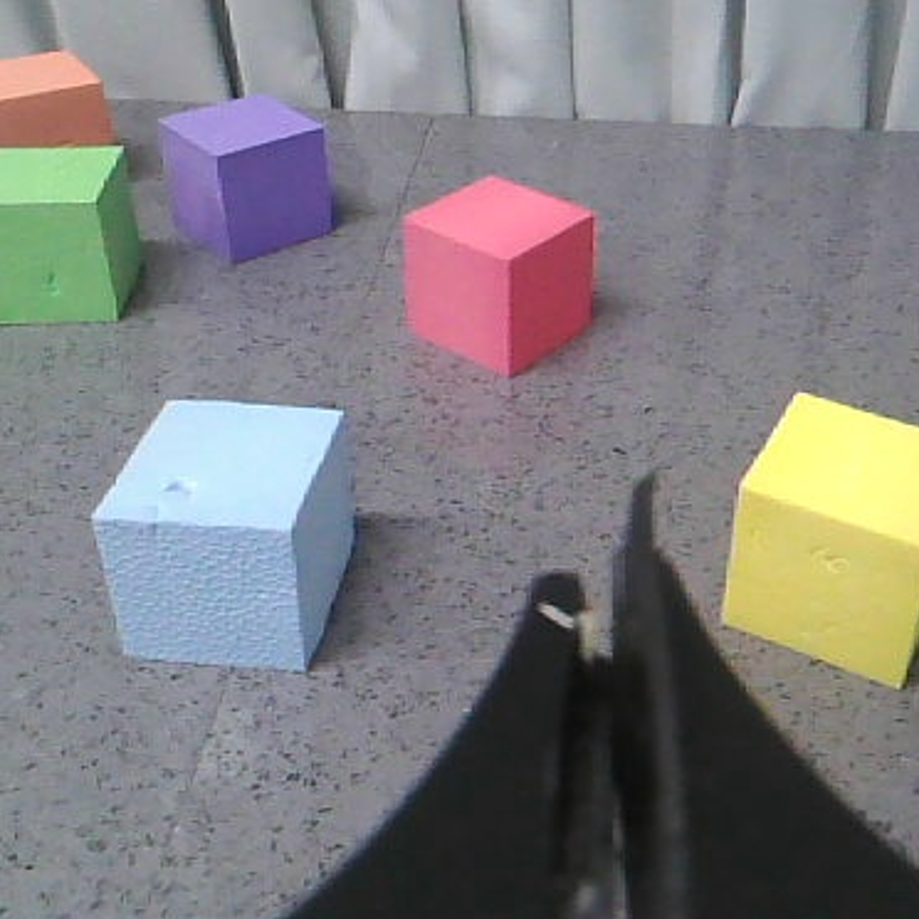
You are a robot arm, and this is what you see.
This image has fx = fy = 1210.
<question>How far apart are the jaw tips and the block located at (848, 505)?</question>
<answer>269 mm</answer>
